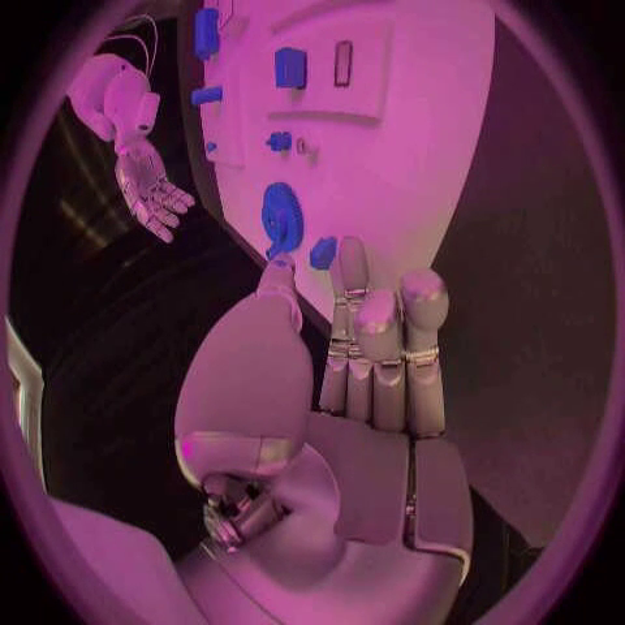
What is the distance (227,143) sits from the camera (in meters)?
0.185

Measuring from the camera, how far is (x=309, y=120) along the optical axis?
10.3cm

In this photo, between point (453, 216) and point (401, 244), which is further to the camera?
point (401, 244)

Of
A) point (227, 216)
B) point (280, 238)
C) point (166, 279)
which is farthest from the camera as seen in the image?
point (166, 279)

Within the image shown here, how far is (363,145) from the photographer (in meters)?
0.089

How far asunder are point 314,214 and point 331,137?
0.058m

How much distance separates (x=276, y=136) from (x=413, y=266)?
0.137m

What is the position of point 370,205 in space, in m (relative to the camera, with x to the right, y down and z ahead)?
(0.039, -0.059, 0.108)

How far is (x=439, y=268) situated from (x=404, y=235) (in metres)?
0.029

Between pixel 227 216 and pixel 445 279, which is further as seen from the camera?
pixel 227 216

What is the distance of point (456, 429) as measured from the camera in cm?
12.5

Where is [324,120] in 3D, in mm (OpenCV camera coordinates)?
(8, -109, 96)

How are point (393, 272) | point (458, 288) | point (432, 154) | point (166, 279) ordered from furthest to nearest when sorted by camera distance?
point (166, 279)
point (393, 272)
point (458, 288)
point (432, 154)

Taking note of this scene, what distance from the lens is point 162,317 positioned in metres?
0.654

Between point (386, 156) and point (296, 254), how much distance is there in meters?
0.131

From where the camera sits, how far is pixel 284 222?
163mm

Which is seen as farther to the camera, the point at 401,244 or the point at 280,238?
the point at 280,238

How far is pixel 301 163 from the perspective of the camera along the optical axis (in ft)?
0.427

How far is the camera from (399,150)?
0.251 ft

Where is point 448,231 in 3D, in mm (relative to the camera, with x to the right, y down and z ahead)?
(78, -38, 79)

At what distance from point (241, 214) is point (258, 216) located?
0.066 metres

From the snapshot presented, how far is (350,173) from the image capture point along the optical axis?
106 mm

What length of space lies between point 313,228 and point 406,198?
9.1 centimetres
